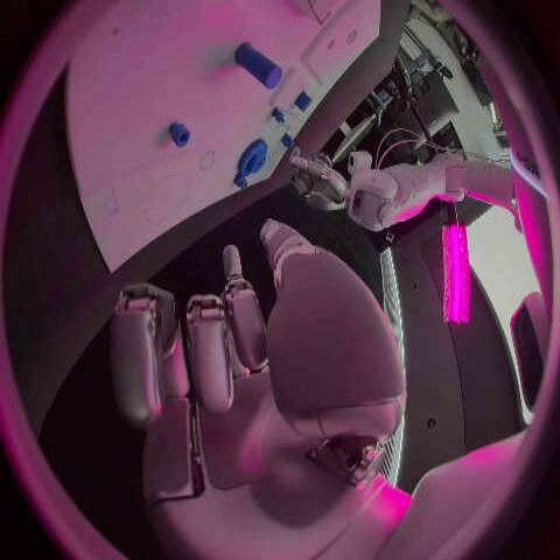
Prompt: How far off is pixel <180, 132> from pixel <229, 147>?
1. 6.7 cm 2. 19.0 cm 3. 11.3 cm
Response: 3

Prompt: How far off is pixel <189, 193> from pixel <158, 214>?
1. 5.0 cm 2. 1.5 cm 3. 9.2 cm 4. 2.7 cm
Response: 1

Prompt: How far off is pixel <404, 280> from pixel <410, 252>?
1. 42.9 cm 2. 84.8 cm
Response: 1

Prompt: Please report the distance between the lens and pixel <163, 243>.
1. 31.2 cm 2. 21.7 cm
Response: 2

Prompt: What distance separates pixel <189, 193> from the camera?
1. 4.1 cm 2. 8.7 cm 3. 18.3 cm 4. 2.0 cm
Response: 3

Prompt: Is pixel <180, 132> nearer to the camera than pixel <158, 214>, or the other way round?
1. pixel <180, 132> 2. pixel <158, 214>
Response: 1

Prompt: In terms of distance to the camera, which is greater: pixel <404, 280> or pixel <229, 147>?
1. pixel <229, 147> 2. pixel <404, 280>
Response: 2

